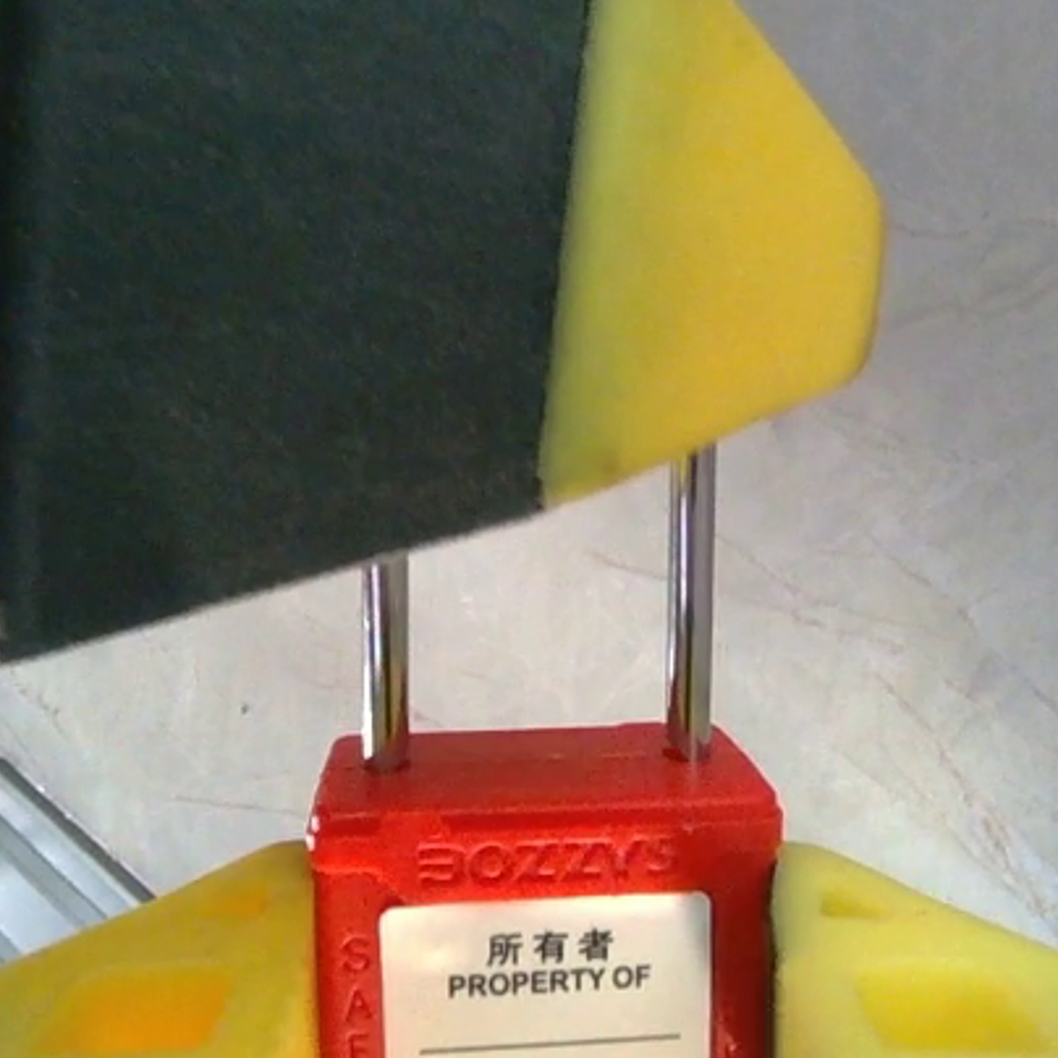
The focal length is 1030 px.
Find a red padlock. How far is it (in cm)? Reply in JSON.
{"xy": [543, 938], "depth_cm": 8.4}
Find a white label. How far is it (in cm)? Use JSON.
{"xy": [543, 1022], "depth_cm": 8.5}
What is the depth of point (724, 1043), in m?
0.09
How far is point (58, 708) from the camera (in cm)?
33.8
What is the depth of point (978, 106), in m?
0.25
